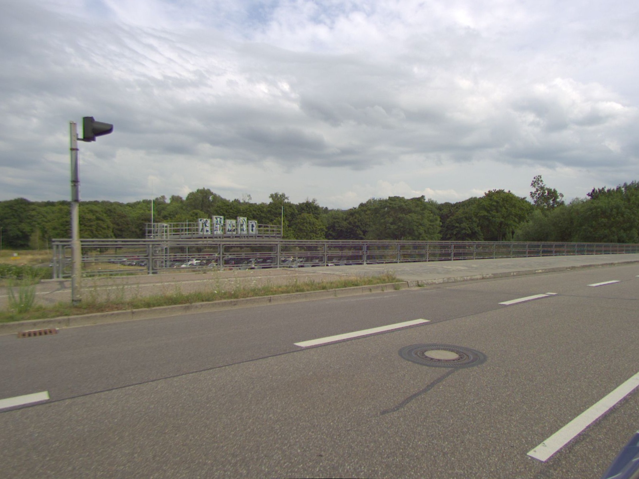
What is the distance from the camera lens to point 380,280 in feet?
39.0

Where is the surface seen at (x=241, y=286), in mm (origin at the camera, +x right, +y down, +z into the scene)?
(-1821, 1077, 9426)

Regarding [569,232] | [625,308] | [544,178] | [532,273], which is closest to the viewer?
[625,308]

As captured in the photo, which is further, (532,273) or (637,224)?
(637,224)

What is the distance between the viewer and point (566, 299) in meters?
9.66

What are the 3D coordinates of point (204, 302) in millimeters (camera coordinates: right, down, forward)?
(-2422, 1276, 8448)

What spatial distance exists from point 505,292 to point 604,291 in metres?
2.91

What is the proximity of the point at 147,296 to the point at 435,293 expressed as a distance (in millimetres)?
7314

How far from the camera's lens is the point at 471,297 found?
10114 millimetres

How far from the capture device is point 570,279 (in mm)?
14375

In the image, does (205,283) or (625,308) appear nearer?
(625,308)

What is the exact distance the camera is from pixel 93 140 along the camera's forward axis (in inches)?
302

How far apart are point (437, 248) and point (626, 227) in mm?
40769

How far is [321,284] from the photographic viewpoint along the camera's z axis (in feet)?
35.2

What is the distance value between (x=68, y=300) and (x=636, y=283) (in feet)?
53.9

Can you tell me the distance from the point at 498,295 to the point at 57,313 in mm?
9950

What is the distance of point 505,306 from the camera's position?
882cm

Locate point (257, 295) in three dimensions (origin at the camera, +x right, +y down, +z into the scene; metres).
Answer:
(-1.44, 1.27, 9.29)

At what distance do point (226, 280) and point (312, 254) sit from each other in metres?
5.17

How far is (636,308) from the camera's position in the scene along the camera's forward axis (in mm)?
8477

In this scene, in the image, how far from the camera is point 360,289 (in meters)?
11.2

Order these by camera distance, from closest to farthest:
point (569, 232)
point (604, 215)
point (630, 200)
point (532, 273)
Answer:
1. point (532, 273)
2. point (630, 200)
3. point (604, 215)
4. point (569, 232)

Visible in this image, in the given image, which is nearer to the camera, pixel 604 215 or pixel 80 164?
pixel 80 164
